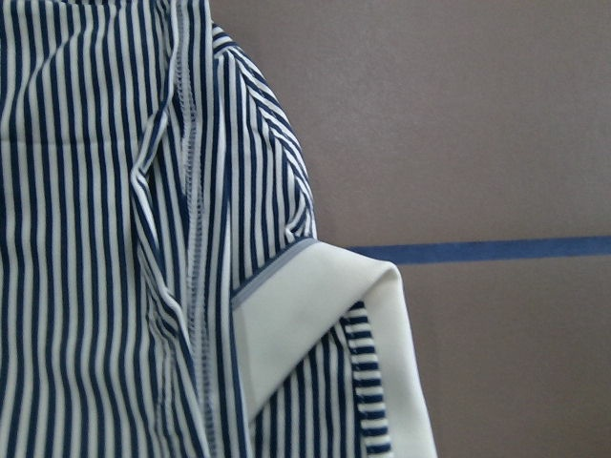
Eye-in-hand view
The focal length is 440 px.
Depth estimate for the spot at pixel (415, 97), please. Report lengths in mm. 241 millimeters
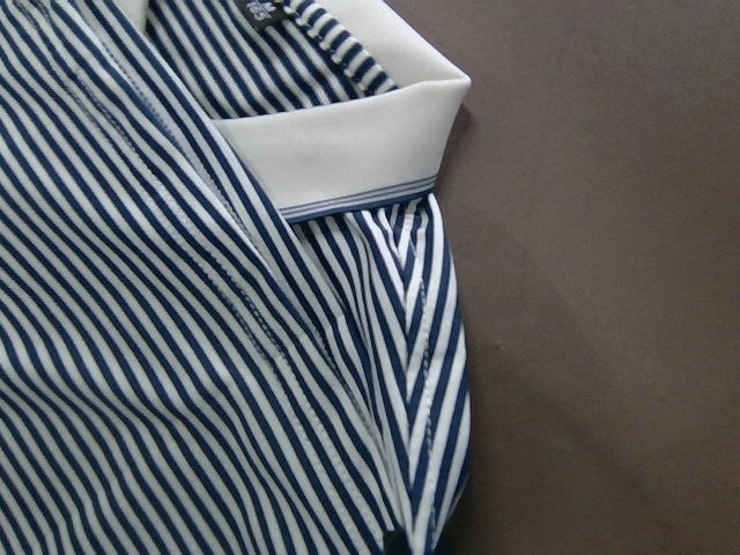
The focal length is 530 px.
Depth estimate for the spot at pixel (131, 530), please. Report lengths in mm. 199 millimeters
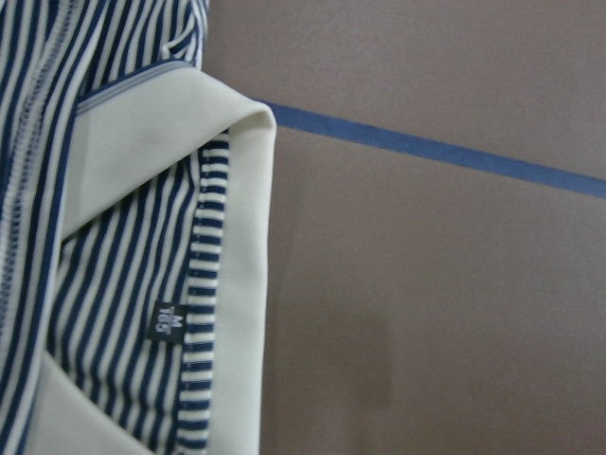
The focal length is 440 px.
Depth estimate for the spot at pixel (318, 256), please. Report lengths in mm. 192 millimeters
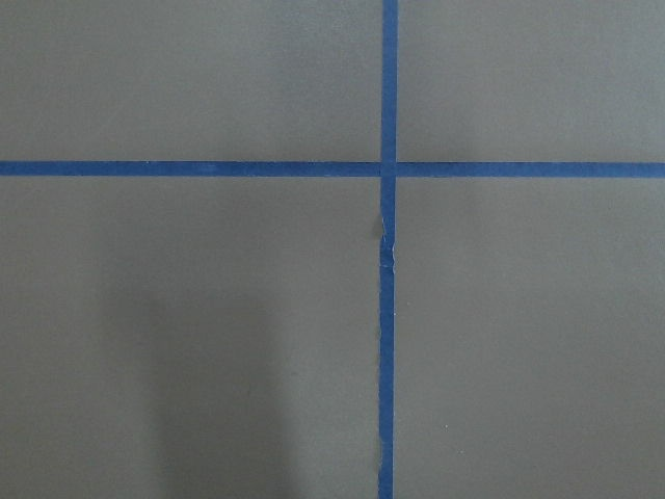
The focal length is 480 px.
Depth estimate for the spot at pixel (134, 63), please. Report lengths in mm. 323 millimeters
